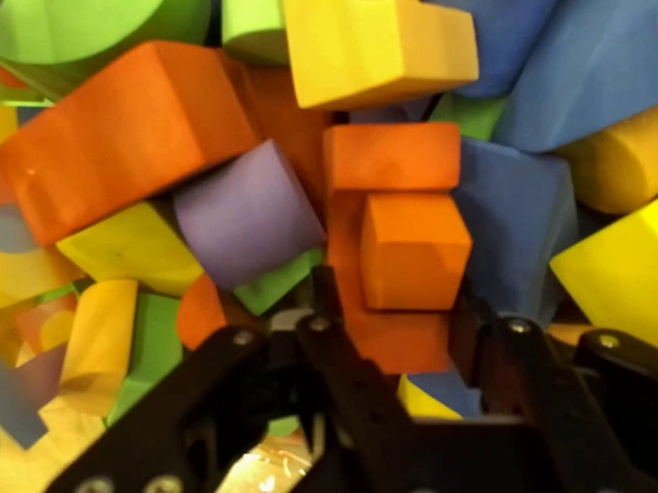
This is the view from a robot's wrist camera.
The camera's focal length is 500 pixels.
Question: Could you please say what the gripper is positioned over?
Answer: The gripper is positioned over a pile of toy blocks in various colours.

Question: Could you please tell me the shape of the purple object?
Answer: The purple object is shaped like a cylinder.

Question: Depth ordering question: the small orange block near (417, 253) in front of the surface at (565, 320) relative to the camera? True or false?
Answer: True

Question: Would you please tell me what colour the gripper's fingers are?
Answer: Mostly black

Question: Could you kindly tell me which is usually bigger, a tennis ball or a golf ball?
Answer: A tennis ball is usually bigger than a golf ball.

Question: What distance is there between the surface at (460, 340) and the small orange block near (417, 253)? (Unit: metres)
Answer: Roughly 0.031 m in a straight line.

